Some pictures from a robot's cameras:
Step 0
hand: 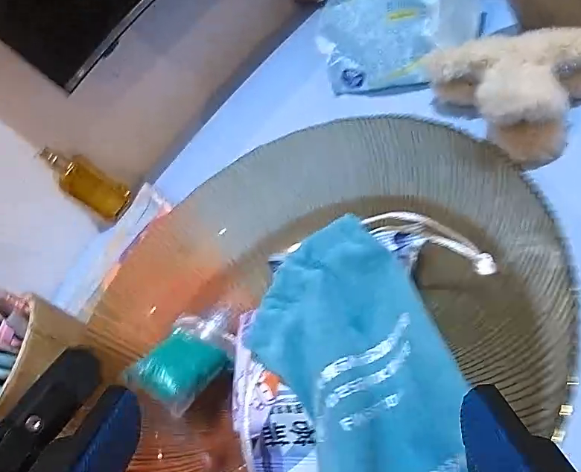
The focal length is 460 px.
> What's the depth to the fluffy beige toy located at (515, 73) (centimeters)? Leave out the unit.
23.2
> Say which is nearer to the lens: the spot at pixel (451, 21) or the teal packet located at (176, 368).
teal packet located at (176, 368)
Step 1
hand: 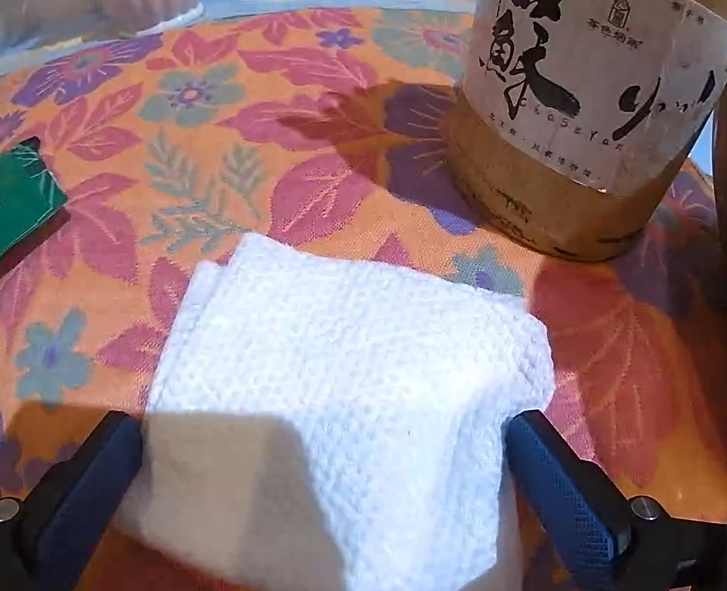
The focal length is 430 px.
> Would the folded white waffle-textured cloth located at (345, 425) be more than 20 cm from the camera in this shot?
no
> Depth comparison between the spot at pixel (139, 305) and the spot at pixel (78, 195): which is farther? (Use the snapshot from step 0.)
spot at pixel (78, 195)
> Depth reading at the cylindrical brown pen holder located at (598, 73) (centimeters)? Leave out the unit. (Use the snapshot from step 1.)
9.3
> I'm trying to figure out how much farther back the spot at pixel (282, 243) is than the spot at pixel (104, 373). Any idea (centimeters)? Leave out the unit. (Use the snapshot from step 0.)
4.4
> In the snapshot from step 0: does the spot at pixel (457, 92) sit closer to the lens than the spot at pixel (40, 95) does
yes
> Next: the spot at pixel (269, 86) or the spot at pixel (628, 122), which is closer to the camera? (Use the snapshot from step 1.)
spot at pixel (628, 122)
